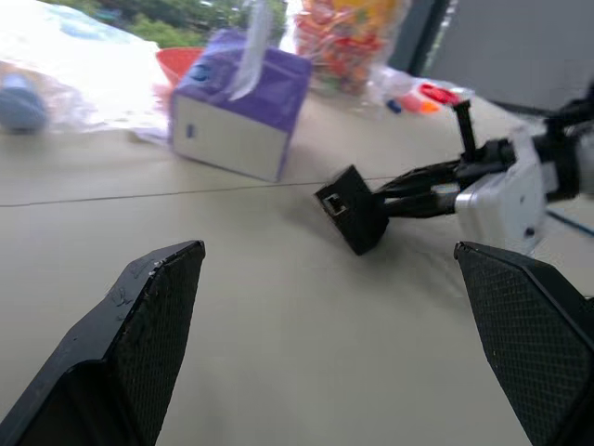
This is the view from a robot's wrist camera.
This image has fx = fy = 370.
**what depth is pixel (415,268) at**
Looks like 25.1 centimeters.

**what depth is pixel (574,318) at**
Looks like 6.0 centimeters.

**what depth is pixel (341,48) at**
Looks like 45.8 centimeters.

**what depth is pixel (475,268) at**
Looks like 9.3 centimeters.

